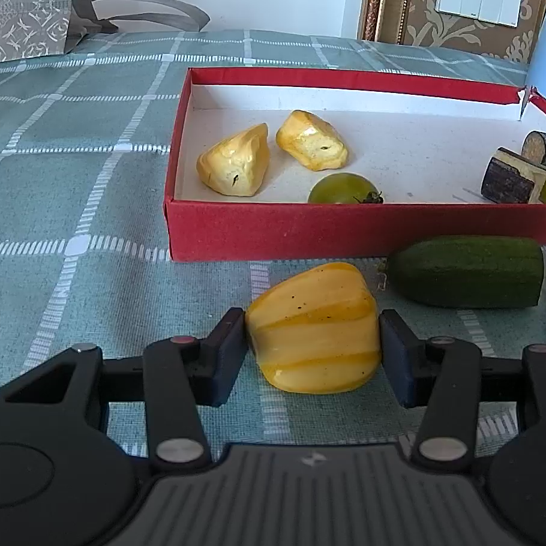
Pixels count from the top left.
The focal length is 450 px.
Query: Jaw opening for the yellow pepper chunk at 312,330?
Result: Roughly 4.2 cm.
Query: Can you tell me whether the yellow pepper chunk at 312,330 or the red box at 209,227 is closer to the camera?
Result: The yellow pepper chunk.
